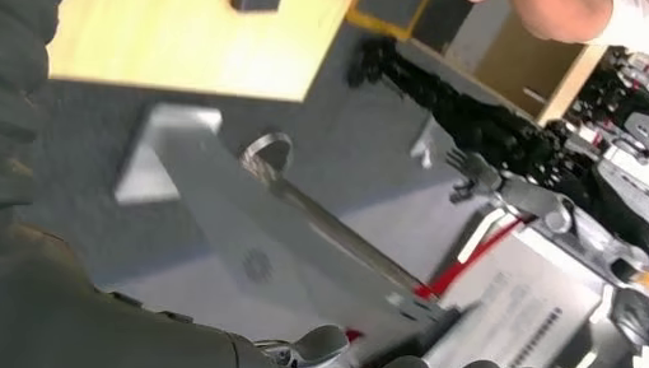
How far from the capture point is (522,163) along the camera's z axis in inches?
75.91

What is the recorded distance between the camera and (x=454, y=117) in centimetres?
212.4

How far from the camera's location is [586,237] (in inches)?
62.64

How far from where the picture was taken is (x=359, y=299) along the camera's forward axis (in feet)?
4.529

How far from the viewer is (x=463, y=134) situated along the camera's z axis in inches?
82.13

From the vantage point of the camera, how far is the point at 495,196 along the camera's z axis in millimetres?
1768

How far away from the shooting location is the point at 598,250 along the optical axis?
5.208 feet
